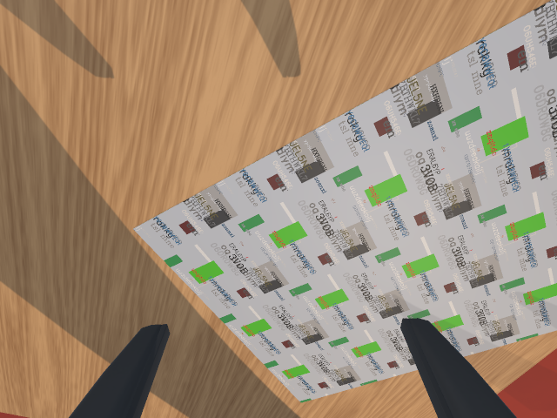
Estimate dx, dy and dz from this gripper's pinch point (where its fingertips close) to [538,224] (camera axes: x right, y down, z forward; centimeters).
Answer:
(14.4, -2.6, 8.3)

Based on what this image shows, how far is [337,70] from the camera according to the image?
0.460 feet

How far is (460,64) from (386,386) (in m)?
0.24

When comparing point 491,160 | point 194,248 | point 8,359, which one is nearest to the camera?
point 491,160

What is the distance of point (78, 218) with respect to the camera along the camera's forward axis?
184 mm

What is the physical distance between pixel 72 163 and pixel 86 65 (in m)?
0.05

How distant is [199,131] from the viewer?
0.511 ft

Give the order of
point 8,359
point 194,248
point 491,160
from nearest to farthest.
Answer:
point 491,160 < point 194,248 < point 8,359

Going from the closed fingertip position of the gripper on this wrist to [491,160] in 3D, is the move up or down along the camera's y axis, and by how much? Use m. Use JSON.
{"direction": "up", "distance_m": 0.059}

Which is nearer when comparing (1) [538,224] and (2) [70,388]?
(1) [538,224]

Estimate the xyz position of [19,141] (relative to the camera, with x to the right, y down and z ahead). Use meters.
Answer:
(-0.132, -0.034, 0.161)

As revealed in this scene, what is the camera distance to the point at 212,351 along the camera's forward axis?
244 mm

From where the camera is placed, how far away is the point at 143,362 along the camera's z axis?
82 mm

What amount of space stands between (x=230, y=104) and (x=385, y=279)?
0.460 ft

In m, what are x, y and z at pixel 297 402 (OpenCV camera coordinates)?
(0.016, 0.169, 0.277)

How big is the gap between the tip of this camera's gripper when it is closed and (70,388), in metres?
0.28

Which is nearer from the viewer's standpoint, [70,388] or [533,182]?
[533,182]

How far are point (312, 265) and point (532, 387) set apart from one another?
22.6 centimetres

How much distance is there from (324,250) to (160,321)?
0.430 ft

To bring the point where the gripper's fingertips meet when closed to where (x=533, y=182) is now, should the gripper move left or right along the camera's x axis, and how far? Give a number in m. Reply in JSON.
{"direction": "right", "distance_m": 0.131}

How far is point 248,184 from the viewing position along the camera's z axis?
170 mm

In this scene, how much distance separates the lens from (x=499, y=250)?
0.615ft

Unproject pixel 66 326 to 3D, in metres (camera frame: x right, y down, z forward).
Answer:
(-0.156, 0.086, 0.233)

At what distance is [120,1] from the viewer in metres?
0.13

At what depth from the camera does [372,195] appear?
0.561 feet

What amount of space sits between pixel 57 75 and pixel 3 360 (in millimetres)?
247
